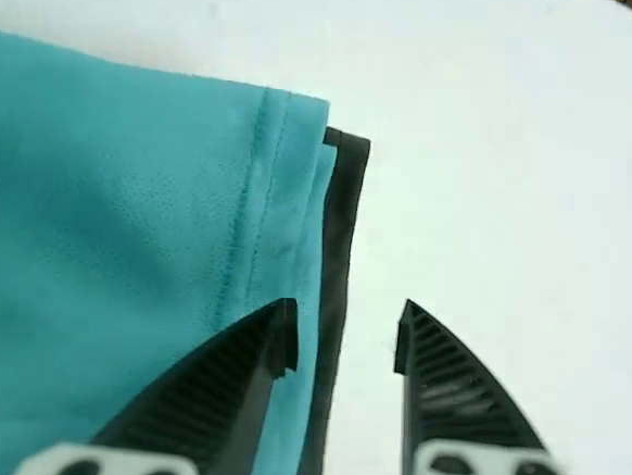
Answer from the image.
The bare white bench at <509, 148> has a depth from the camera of 27 centimeters.
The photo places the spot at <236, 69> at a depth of 21 centimeters.
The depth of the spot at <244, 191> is 15 centimeters.
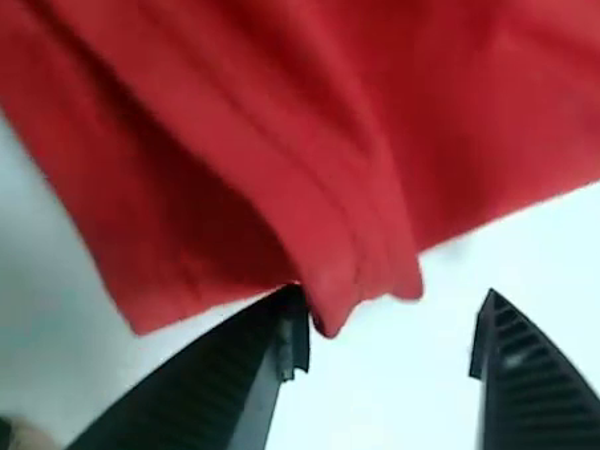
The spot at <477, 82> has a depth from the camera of 12 centimeters.
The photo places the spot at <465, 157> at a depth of 13 centimeters.
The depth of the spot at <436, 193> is 13 centimeters.
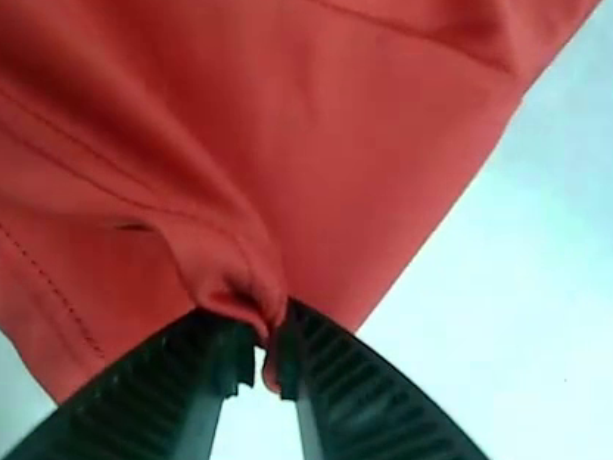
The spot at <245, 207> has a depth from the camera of 15 centimeters.
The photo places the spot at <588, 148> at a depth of 17 centimeters.
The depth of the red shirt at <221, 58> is 14 centimeters.
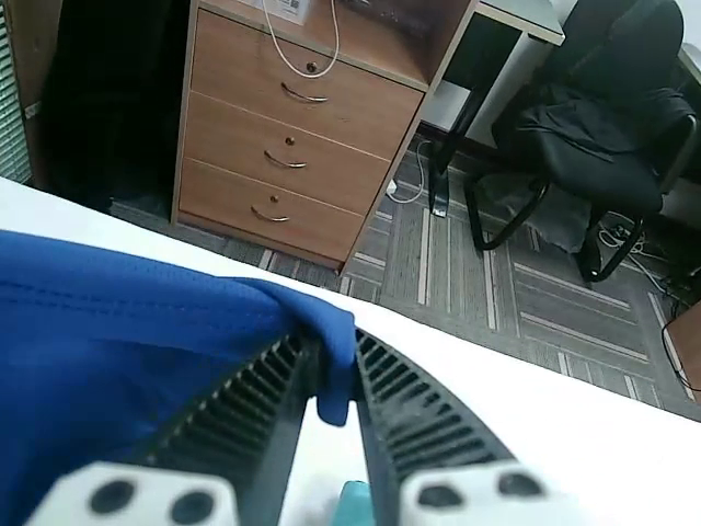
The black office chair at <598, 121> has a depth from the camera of 148 centimeters.
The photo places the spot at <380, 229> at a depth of 157 centimeters.
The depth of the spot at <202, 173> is 125 centimeters.
